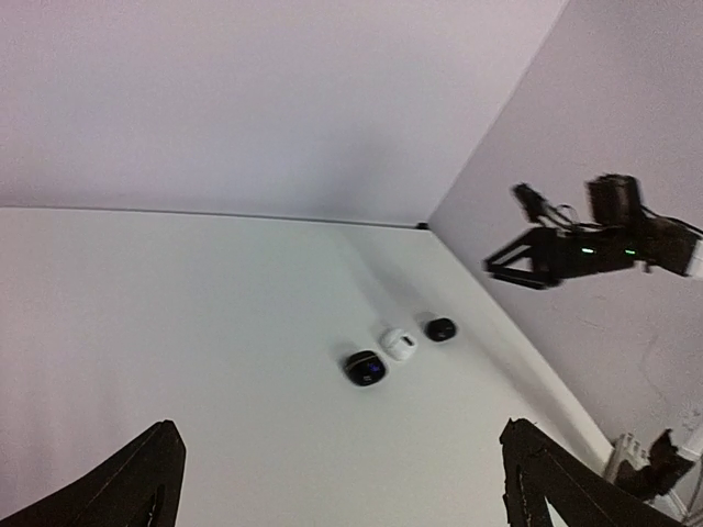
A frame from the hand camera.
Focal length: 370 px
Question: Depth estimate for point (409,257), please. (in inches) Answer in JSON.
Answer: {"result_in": 31.0}

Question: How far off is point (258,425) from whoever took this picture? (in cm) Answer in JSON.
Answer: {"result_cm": 34.5}

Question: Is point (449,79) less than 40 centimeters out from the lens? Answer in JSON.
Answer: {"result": false}

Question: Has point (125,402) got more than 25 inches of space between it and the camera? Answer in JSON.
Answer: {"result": false}

